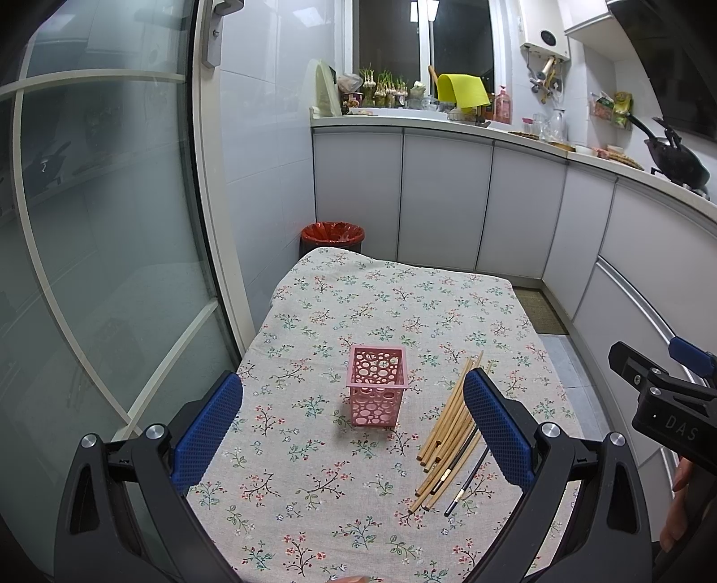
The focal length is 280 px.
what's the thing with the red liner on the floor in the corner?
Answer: a trash bin
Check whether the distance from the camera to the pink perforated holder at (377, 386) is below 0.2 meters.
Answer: no
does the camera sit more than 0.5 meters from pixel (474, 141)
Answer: yes
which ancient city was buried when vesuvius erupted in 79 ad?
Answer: pompeii
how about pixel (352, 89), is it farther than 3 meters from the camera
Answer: no
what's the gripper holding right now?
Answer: nothing, it's open and empty
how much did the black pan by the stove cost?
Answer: i can't tell the pan's price from a photo.
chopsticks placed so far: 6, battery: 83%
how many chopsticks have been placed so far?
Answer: 6 chopsticks
